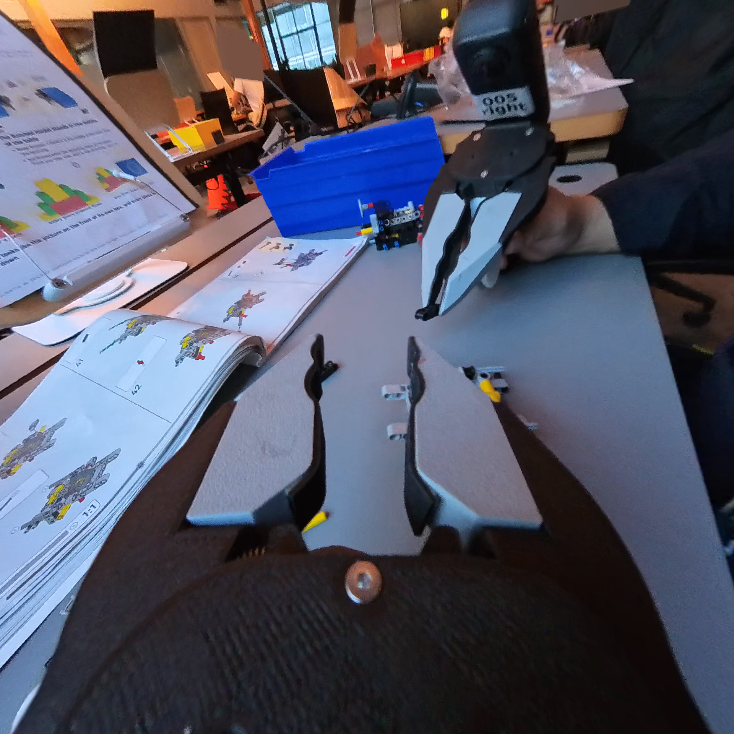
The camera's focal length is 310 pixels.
Along the camera's viewing axis, the blue bin at (x=349, y=179) is 0.458 metres out.
Along the camera's viewing axis, pixel (x=443, y=452) is 0.077 metres out.
Along the camera's viewing axis, the open instruction booklet at (x=131, y=397) is 0.261 metres out.
Along the camera's viewing axis, pixel (x=237, y=111) is 4.311 metres out.
